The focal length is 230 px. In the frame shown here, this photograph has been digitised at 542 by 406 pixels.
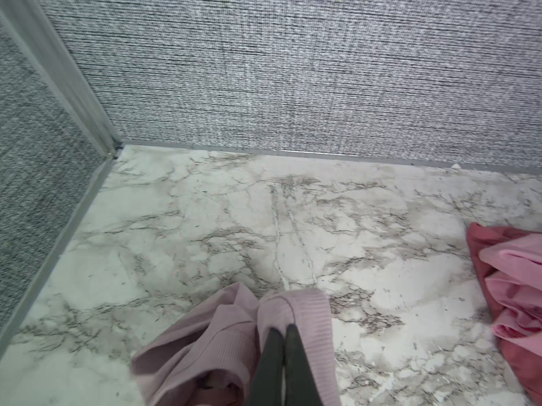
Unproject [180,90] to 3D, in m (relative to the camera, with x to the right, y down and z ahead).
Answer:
(-0.178, -0.208, 0.465)

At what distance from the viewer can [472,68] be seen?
39.3cm

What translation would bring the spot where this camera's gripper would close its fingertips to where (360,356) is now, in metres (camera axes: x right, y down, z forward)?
(0.122, 0.147, 0.214)

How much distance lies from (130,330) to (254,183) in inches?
11.83

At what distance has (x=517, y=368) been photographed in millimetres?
289

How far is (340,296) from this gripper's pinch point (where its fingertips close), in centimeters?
29.1

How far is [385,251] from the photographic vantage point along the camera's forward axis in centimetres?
39.3

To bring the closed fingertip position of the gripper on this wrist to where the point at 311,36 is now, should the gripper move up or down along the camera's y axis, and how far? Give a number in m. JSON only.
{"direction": "up", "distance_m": 0.310}

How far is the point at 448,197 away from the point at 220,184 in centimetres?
47.6

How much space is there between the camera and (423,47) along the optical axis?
0.376 metres

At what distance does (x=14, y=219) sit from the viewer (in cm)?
38.0

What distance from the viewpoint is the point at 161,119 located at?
514mm

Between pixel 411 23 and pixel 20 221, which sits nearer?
pixel 411 23

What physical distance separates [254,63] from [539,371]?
600mm

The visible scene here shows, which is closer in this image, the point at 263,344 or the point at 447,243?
the point at 263,344

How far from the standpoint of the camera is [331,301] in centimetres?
34.7

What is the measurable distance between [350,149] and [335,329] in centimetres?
37.7

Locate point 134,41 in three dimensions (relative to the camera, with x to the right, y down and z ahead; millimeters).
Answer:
(-230, -256, 403)

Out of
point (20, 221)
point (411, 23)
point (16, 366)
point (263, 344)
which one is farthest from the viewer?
point (20, 221)

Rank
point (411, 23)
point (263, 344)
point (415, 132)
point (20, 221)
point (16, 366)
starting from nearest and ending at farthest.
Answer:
point (263, 344) → point (16, 366) → point (411, 23) → point (20, 221) → point (415, 132)

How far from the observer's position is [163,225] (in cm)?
41.2

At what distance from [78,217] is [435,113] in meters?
0.721

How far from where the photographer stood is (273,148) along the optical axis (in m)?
0.550

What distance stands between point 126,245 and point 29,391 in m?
0.189

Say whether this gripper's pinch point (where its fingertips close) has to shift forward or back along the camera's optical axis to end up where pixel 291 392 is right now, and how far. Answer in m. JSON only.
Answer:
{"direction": "back", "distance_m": 0.034}

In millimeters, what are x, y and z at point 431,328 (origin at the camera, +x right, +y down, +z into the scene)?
(242, 176, 326)

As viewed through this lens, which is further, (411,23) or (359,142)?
(359,142)
